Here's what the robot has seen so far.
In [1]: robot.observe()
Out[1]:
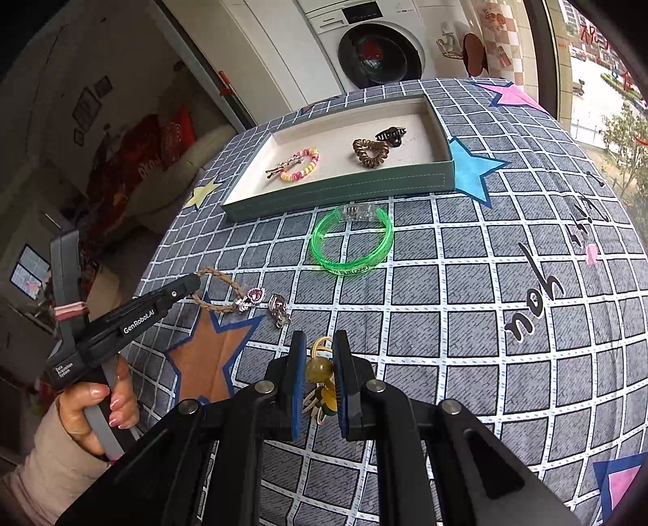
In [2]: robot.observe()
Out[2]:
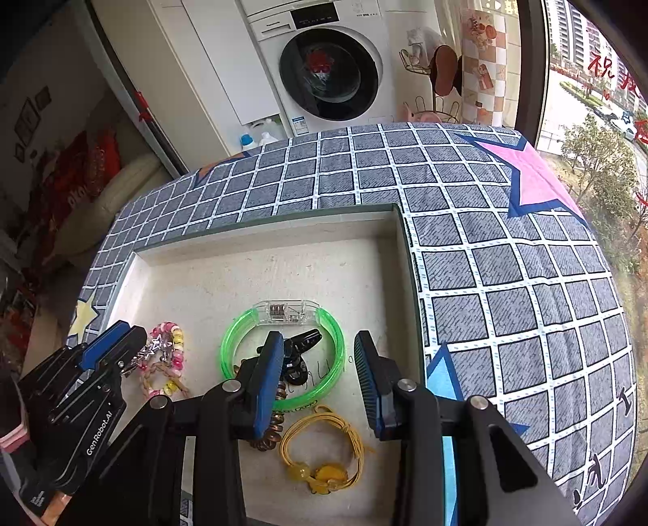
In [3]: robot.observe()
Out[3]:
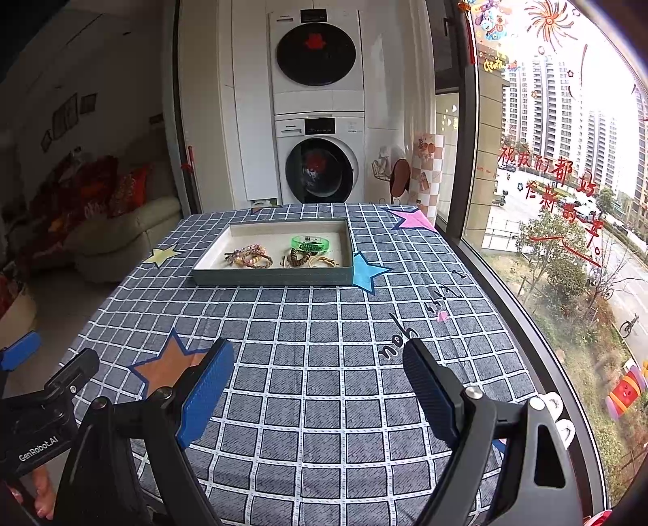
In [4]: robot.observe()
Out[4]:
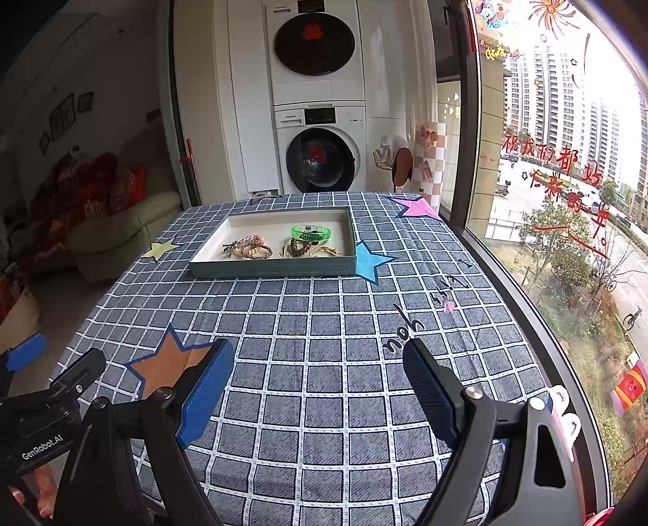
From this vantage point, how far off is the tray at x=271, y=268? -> 0.393 m.
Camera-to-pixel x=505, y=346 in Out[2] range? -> 0.125 m.
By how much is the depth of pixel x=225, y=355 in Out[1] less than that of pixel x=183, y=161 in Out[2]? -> 0.721 m.
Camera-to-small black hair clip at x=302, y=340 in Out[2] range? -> 0.149 m.
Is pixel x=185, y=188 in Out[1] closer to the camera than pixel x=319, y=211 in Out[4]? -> No.
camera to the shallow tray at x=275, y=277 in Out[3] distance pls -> 0.408 m.
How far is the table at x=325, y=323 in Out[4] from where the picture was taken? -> 0.316 m.
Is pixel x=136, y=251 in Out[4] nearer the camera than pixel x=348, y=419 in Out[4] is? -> No.
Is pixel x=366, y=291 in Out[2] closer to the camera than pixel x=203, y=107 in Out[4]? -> Yes.
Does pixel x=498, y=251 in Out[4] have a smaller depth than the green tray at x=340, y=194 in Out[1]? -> No.
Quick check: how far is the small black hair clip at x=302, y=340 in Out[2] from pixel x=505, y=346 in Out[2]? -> 0.136 m.
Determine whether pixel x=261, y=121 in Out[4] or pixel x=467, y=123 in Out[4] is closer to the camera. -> Pixel x=467, y=123 in Out[4].
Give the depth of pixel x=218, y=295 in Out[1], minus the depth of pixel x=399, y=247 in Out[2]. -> 0.097 m.
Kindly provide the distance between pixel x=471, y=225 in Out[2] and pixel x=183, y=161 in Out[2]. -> 1.175 m.
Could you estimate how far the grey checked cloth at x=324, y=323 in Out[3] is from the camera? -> 0.339 m.
